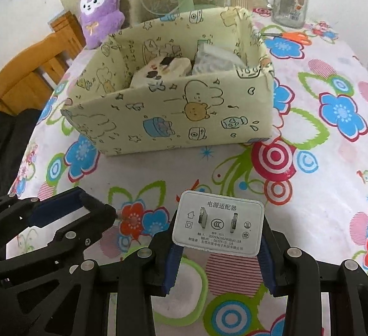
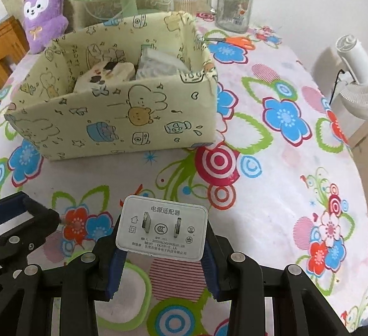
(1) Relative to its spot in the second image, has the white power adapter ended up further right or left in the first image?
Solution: right
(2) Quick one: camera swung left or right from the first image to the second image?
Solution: right
